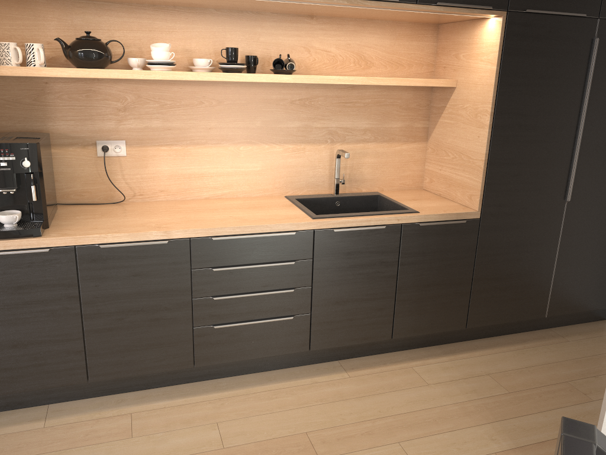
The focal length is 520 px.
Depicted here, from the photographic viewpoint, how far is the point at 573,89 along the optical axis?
2.93 metres

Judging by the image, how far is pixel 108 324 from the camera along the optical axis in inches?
96.8

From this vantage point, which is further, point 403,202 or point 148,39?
point 403,202

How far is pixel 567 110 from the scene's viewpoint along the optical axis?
116 inches

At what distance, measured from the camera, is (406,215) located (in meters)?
2.82

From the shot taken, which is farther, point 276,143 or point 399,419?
point 276,143

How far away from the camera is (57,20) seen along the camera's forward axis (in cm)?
256

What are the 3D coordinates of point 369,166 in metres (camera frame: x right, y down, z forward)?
(0.42, -0.39, 3.32)

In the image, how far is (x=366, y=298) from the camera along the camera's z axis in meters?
2.88

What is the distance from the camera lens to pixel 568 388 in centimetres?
279

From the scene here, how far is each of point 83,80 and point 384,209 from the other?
1813mm

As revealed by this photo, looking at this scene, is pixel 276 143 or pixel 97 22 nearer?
pixel 97 22

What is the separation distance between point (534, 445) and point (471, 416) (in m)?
0.30

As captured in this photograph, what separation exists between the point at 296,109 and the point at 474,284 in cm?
146

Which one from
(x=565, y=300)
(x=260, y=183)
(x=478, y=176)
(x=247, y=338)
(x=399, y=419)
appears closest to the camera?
(x=399, y=419)

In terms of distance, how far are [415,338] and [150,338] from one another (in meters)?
1.53

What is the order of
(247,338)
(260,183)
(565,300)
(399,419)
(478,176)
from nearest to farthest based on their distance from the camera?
(399,419)
(247,338)
(478,176)
(260,183)
(565,300)

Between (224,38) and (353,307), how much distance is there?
1.62 meters

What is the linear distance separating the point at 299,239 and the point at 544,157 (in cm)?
151

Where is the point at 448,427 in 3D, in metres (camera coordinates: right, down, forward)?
(0.68, 0.93, 2.45)

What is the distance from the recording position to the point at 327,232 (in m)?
2.69

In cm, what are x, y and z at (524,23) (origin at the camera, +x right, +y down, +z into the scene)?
(115, -105, 272)

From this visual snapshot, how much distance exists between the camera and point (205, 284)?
2557 millimetres
